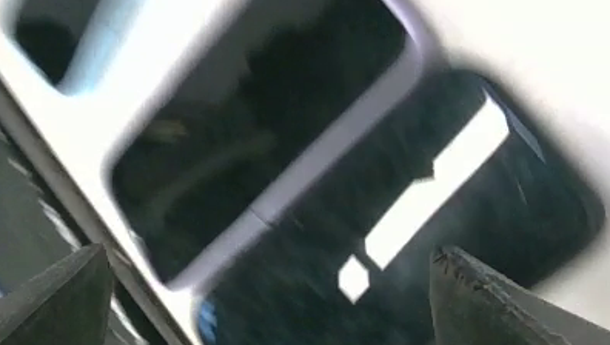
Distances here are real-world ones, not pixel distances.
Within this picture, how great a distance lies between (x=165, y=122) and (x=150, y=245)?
0.172ft

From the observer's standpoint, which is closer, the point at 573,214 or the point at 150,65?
the point at 573,214

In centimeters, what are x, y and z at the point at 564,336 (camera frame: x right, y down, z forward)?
(3.6, 2.3, 9.3)

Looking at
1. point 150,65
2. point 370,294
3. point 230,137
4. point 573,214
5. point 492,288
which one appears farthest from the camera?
point 150,65

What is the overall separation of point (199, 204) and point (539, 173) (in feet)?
0.427

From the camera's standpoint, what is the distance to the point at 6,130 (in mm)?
351

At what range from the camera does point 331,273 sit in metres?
0.233

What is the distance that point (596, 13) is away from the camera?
0.199 metres

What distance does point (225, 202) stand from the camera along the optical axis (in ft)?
0.846

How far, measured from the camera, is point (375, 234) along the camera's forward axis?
22.5 centimetres

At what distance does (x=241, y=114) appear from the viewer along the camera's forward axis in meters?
0.254

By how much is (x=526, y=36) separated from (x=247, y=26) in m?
0.101

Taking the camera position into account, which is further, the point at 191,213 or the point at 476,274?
the point at 191,213

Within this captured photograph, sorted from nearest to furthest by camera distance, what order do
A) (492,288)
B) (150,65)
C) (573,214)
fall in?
(492,288) < (573,214) < (150,65)

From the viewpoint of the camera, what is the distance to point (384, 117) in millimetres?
223

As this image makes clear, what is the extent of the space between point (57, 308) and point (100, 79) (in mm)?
216

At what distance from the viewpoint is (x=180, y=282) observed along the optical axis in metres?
0.269

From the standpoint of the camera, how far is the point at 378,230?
0.736ft

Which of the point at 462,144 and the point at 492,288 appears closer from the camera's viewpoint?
the point at 492,288

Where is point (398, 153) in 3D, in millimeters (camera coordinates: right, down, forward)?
(30, -6, 221)

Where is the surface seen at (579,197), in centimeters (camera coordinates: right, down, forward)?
(7.8, 0.7, 19.2)

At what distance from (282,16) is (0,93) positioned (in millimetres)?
195
